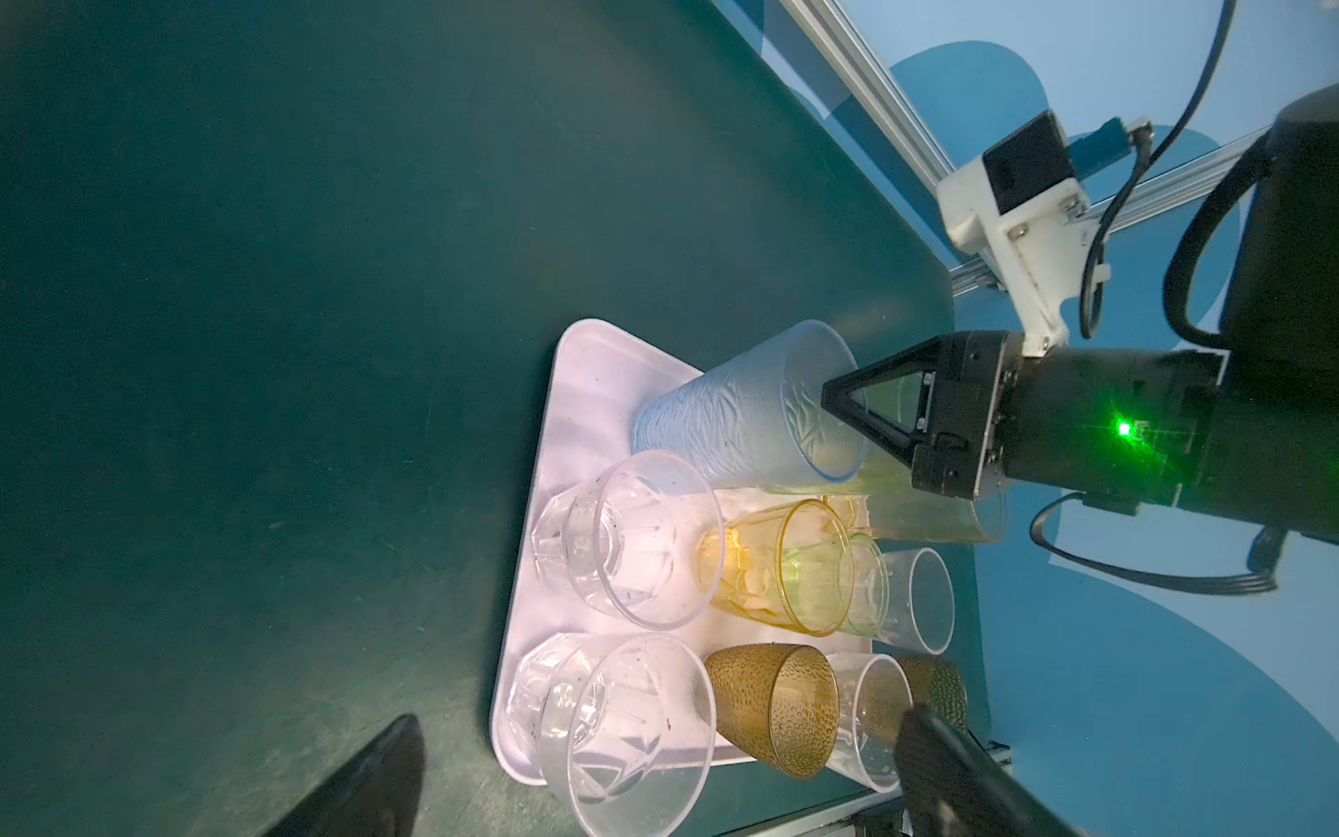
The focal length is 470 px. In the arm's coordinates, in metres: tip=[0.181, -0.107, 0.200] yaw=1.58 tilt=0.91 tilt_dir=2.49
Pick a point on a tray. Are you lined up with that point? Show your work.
Tray: pixel (580, 377)
Going straight down, the gripper lands at: (423, 634)
Error right in the picture ≈ 0.080 m
Error up in the picture ≈ 0.145 m
Picture right, in the arm's axes = (cos(yaw), sin(yaw)) = (cos(1.58), sin(1.58)) = (-0.009, 1.000)
Picture up, in the arm's axes = (-sin(yaw), cos(yaw)) = (-1.000, -0.009)
Move = error right × picture right + error up × picture up = 0.080 × (-0.009, 1.000) + 0.145 × (-1.000, -0.009) = (-0.146, 0.079) m
Goal = tip + move = (0.181, -0.107) + (-0.146, 0.079) = (0.035, -0.028) m
Distance to move = √((-0.146)² + 0.079²) = 0.166 m
Lined up (within 0.02 m)? 0.166 ≥ 0.02, so no
